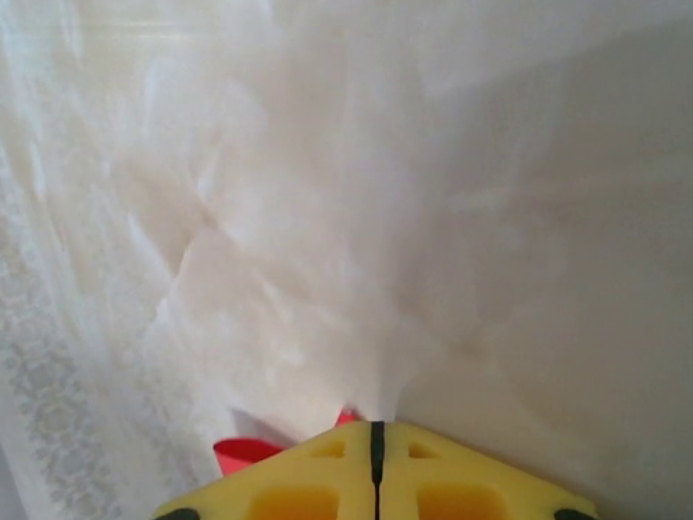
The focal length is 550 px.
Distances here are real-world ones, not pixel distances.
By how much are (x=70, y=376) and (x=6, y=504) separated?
528mm

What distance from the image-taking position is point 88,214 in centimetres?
18.2

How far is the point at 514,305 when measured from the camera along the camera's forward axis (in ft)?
0.226

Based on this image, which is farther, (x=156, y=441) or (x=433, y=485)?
(x=156, y=441)

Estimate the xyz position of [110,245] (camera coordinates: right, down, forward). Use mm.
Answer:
(-74, -5, 175)

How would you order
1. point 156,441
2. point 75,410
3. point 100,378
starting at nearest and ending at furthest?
point 156,441
point 100,378
point 75,410

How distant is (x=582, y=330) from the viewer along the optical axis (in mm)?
63

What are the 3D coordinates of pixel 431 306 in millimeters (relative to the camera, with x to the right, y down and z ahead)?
(12, 7, 80)

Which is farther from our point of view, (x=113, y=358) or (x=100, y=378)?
(x=100, y=378)

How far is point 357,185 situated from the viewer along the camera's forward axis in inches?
3.29

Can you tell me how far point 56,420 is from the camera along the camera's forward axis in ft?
1.095

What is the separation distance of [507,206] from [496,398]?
28 millimetres

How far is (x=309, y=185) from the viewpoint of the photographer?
0.303 ft

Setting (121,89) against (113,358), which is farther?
(113,358)

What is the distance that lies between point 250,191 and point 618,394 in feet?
0.238

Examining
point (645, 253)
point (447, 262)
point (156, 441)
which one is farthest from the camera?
point (156, 441)

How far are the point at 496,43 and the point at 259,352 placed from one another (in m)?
0.085

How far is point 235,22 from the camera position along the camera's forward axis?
0.094m

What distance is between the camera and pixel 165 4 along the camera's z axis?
0.109 metres

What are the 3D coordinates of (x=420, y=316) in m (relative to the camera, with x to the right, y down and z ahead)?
(0.011, 0.008, 0.082)

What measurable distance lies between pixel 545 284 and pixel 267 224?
0.057 m

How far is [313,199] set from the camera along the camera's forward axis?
0.304 feet

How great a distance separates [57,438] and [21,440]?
0.174m
